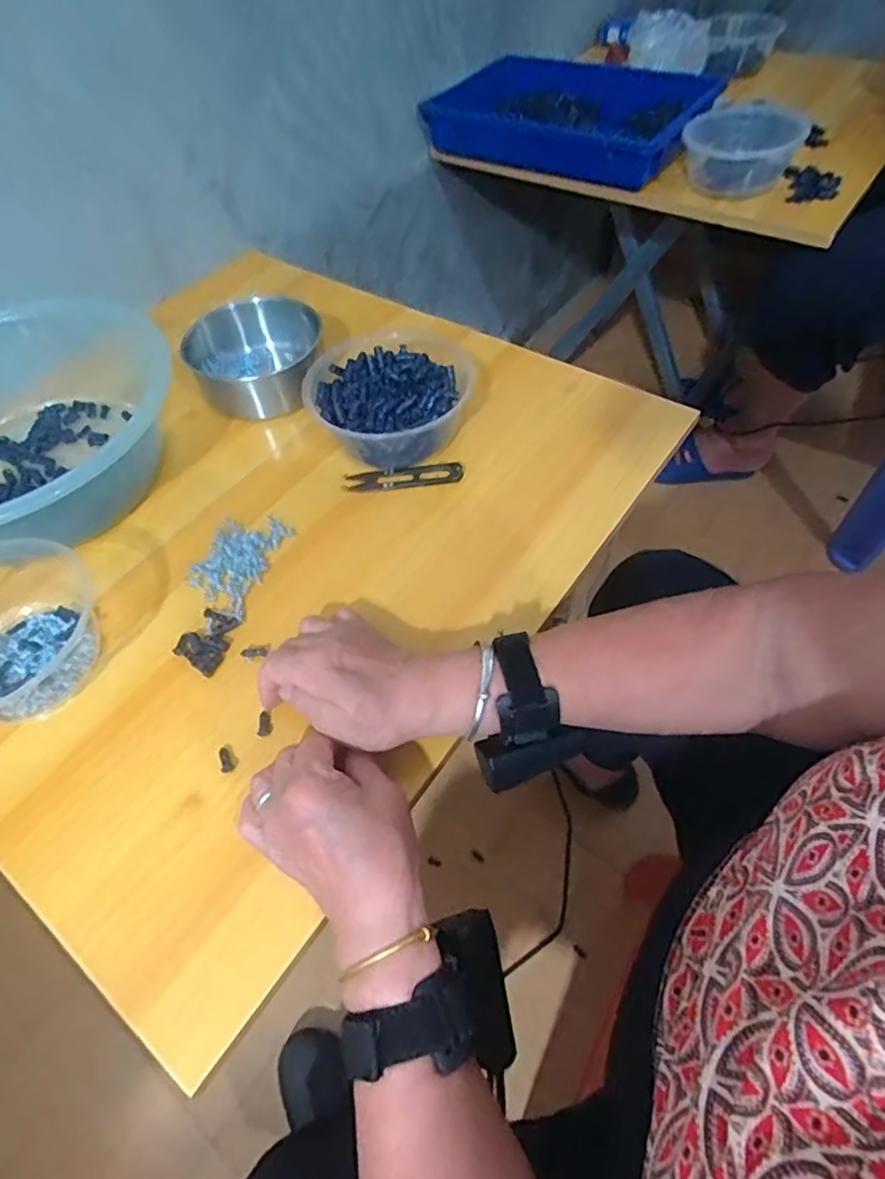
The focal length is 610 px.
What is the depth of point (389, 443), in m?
0.504
